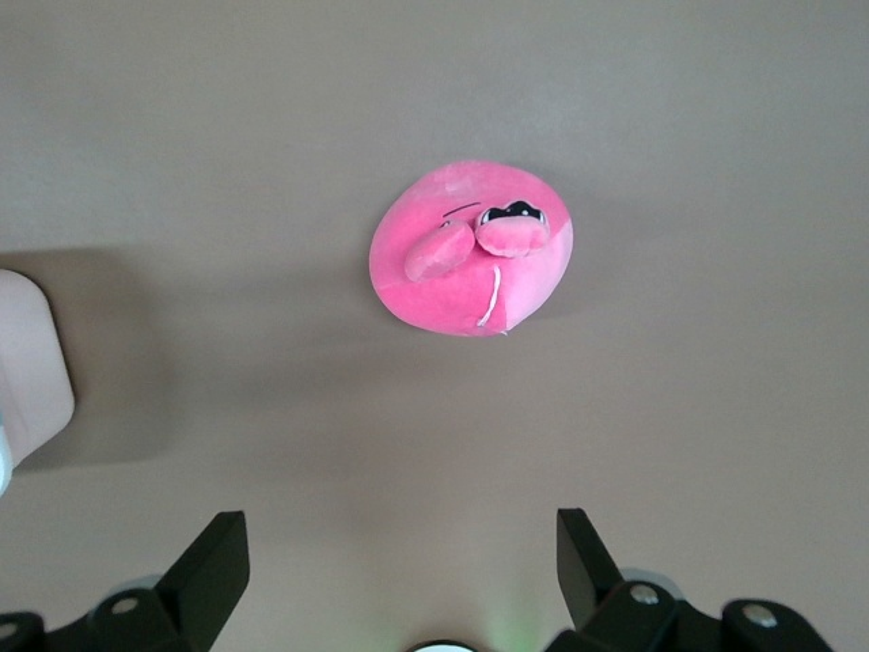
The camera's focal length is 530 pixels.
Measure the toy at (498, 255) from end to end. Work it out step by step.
Physical span ≈ 17.1 cm
Edges: (380, 224), (562, 273)
Span in the image = √((562 - 380)² + (273 - 224)²) = 188 px
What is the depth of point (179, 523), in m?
0.656
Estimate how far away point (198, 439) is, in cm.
62.5
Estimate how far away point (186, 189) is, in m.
0.552
